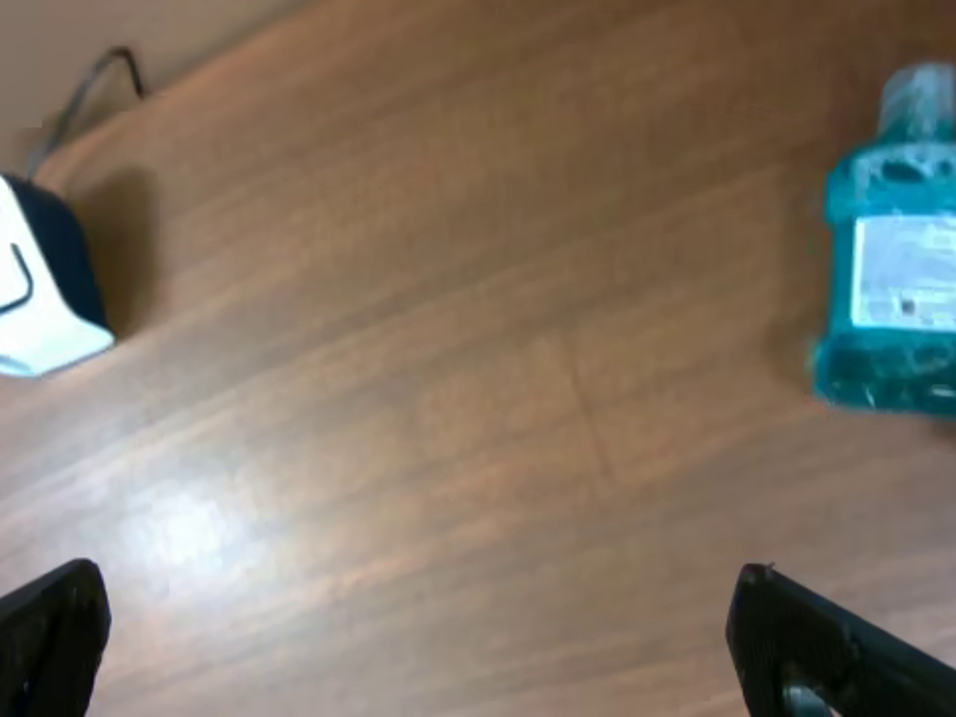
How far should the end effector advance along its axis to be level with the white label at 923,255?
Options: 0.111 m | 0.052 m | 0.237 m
0.237 m
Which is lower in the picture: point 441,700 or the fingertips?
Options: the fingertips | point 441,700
point 441,700
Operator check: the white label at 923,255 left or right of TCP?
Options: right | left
right
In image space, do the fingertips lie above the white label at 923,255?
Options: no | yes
no
